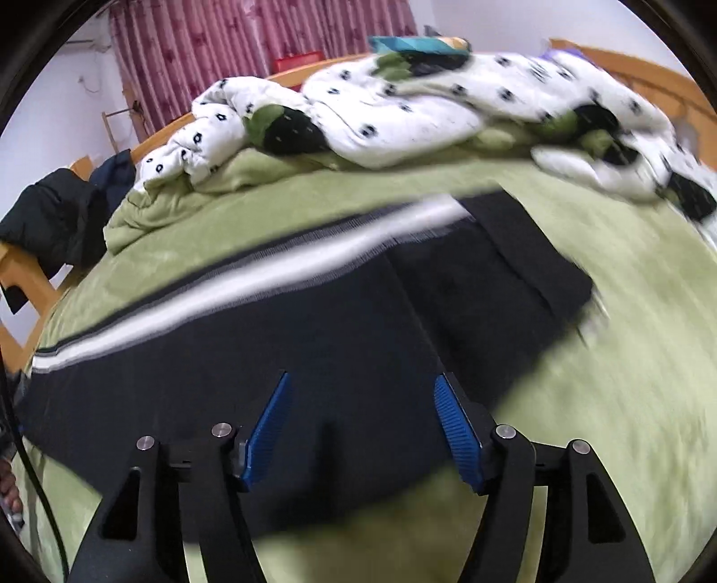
Query: What distance separates point [383, 501] from the camera?
Result: 0.124 m
Query: How far away from the viewer does point [559, 387] sit?
Result: 0.145 m
Query: What depth would a depth sensor at the camera report for point [585, 212]?
Result: 0.273 m
Query: depth of point [294, 239]
Result: 0.290 m
Query: What's the distance to point [342, 89] from the camera position?
Result: 0.445 m
Query: What's the camera's distance to point [222, 152]?
Result: 0.465 m
Query: distance camera point [196, 351]
Result: 0.221 m
